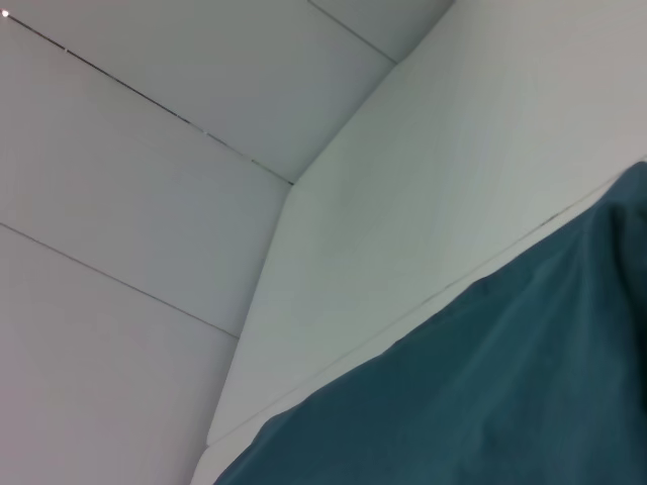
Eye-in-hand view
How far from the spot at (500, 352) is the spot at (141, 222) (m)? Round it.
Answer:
0.86 meters
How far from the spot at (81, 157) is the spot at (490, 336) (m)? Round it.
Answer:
0.92 meters
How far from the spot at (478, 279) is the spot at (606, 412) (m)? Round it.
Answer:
0.21 meters
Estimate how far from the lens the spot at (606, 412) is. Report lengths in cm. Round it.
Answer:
30 centimeters
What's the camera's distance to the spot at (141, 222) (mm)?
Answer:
1133 millimeters
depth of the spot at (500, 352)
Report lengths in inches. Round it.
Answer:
16 inches
